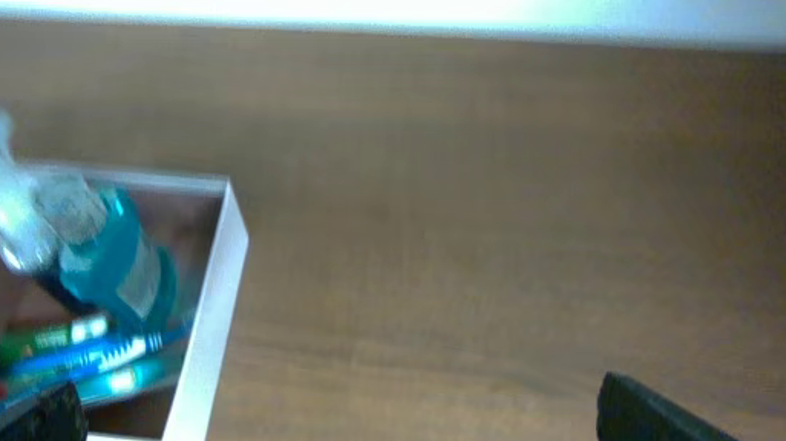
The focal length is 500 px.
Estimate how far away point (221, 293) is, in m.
0.389
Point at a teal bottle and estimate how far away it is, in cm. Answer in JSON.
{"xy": [117, 267], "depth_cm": 33.3}
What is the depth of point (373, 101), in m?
0.549
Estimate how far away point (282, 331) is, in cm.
42.3
